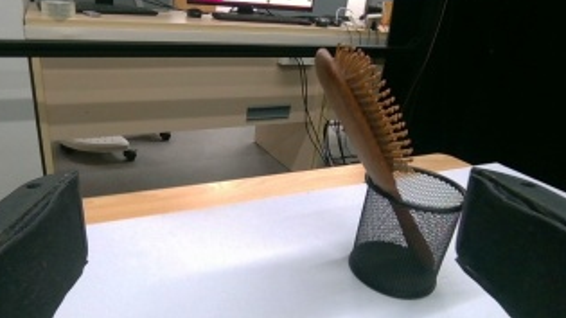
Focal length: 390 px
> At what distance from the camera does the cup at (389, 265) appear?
35.2 centimeters
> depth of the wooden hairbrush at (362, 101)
29.3 centimeters
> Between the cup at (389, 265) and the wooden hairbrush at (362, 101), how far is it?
15.8 centimeters
